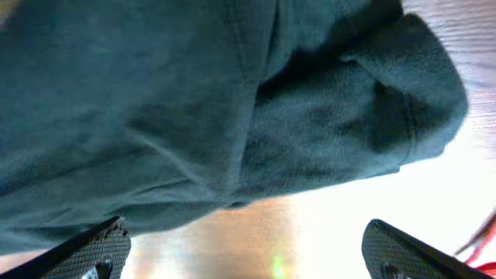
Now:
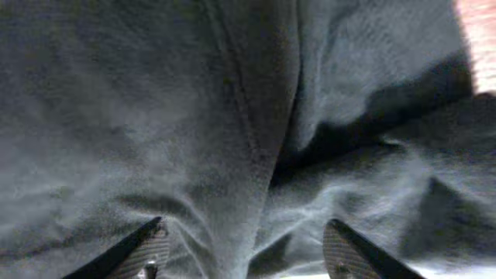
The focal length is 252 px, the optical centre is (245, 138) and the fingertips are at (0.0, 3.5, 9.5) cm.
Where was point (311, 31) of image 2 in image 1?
out of view
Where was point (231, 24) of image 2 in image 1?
out of view
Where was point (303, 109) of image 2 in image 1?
[280, 35]
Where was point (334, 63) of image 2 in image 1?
[302, 1]
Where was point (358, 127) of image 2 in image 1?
[322, 51]
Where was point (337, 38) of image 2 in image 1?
out of view
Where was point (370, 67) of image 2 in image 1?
[329, 3]
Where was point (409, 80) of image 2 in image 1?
[356, 13]
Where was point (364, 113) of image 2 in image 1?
[326, 40]
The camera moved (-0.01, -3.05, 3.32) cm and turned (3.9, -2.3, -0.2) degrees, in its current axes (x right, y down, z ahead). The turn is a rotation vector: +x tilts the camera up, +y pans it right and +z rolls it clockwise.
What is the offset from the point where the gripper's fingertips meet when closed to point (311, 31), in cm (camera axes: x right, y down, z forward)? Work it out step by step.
Same point in image 1: out of view, so can't triangulate
Depth by eye ≈ 8.2 cm
Right of the camera = (x - centre x) × depth / focal length = (311 - 245) × 8.2 / 252 = 2.1 cm
Down from the camera = (y - centre y) × depth / focal length = (31 - 138) × 8.2 / 252 = -3.5 cm
From the fingertips = (right, down, depth) - fingertips = (2.1, -3.5, 8.2) - (0.0, 3.5, 9.5) = (2.1, -7.0, -1.3) cm
Would closing now pinch that exact spot? no
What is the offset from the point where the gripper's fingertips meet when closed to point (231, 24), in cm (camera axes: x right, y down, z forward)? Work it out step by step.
Same point in image 1: out of view, so can't triangulate
Depth by eye ≈ 8.0 cm
Right of the camera = (x - centre x) × depth / focal length = (231 - 245) × 8.0 / 252 = -0.4 cm
Down from the camera = (y - centre y) × depth / focal length = (24 - 138) × 8.0 / 252 = -3.6 cm
From the fingertips = (right, down, depth) - fingertips = (-0.4, -3.6, 8.0) - (0.0, 3.5, 9.5) = (-0.4, -7.1, -1.5) cm
Would closing now pinch that exact spot? no
